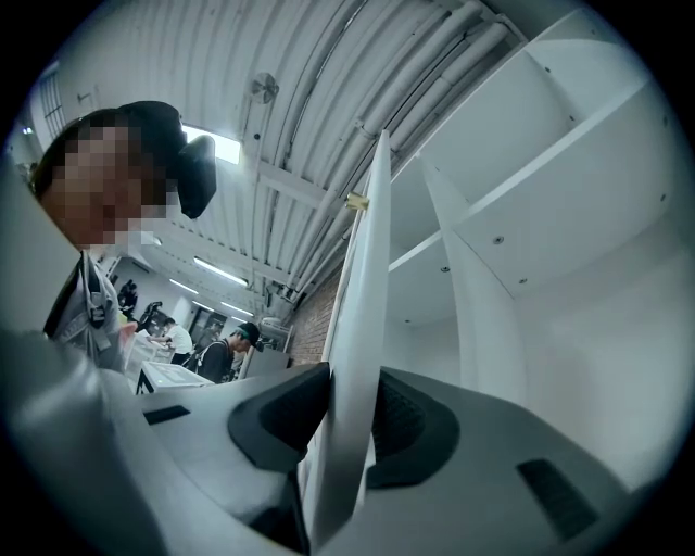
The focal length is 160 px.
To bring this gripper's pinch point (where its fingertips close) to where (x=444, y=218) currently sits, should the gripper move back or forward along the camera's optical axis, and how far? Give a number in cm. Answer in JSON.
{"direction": "forward", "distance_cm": 7.1}

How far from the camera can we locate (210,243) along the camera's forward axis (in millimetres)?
2542

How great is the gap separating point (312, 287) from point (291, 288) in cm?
36.2

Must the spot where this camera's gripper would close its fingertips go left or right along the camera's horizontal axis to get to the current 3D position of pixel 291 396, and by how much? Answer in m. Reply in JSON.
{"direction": "left", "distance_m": 0.020}

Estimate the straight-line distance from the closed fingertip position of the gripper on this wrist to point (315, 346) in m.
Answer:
1.474

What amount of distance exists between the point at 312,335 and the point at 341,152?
1.757 metres

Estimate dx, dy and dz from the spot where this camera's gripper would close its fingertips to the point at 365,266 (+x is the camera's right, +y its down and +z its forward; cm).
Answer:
(1.8, -6.4, 0.1)

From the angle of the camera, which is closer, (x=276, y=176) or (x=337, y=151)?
(x=337, y=151)

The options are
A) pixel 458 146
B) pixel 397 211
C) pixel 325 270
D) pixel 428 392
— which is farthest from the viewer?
pixel 325 270

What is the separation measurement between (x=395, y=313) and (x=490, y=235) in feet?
0.913

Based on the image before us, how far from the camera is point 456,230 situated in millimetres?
166

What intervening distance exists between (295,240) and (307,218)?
1.585ft

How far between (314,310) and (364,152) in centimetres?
172.8

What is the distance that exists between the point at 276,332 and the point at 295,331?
15.69 inches

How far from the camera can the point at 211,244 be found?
2.549m

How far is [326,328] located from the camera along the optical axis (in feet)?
4.506

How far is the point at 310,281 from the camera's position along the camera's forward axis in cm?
222.5

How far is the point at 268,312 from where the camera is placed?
436.4 centimetres

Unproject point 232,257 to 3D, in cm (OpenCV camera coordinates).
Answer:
(-214.9, -47.2, 267.0)

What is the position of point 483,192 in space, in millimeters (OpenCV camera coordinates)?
(378, -254, 348)

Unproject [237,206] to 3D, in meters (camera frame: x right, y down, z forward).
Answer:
(-1.455, -1.001, 1.796)

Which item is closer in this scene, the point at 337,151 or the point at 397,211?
the point at 397,211

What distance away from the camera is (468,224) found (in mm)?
155

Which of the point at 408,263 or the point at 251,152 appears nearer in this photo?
the point at 408,263

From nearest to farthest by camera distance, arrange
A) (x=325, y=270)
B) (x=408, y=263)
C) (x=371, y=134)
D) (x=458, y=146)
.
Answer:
1. (x=408, y=263)
2. (x=458, y=146)
3. (x=371, y=134)
4. (x=325, y=270)

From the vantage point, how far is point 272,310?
162.90 inches

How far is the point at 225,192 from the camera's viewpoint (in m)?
1.612
